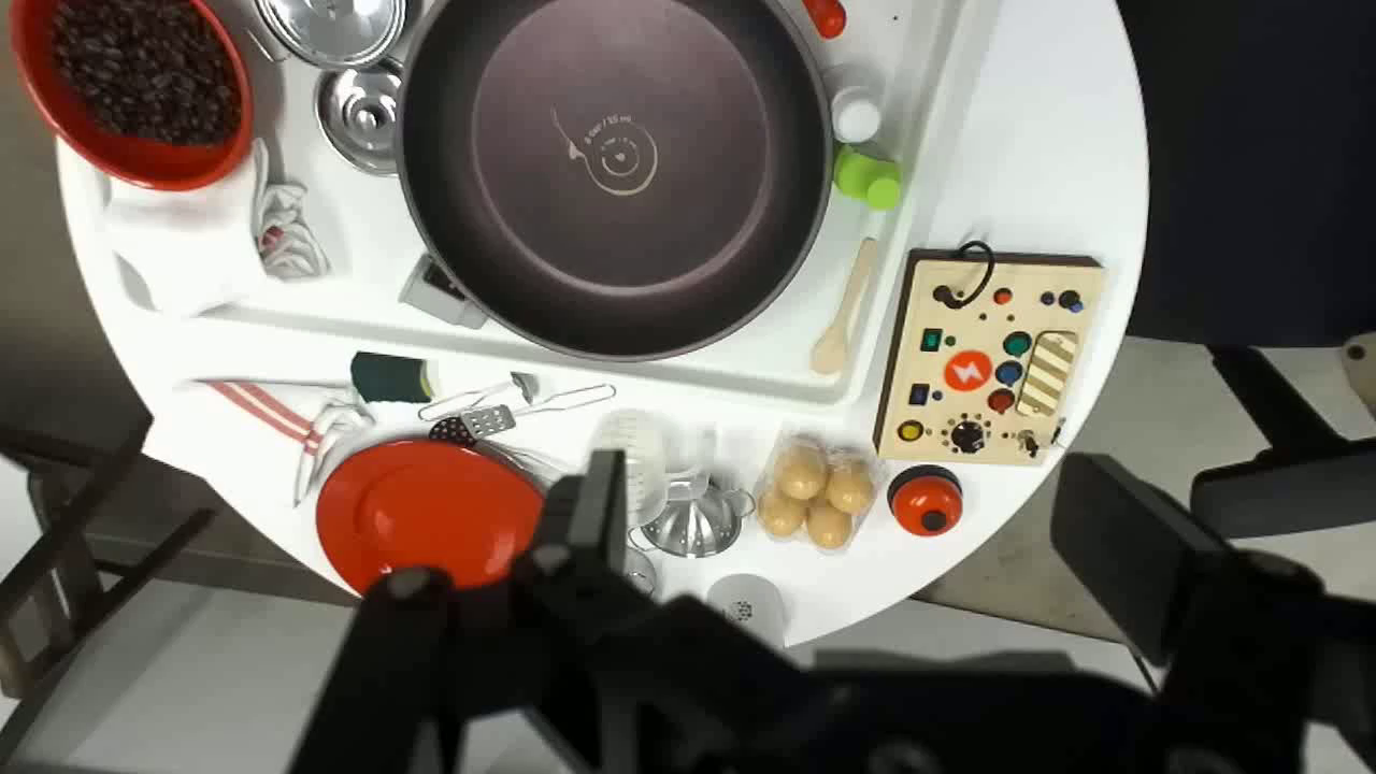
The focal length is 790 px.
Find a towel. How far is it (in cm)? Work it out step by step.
Pixel: (245, 431)
Edges: (165, 402), (332, 450)
Apparent span = sqrt((332 - 165)**2 + (450 - 402)**2) = 174 px
Actual span ~ 15.8 cm
Distance from the camera = focal length * actual span / apparent span = 790 * 15.8 / 174 = 71.7 cm
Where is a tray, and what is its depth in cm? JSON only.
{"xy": [919, 41], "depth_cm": 55.5}
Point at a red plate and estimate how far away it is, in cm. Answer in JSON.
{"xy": [427, 503], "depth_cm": 78.9}
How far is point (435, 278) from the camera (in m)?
0.635
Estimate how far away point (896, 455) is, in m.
0.706
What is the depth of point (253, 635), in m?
1.704
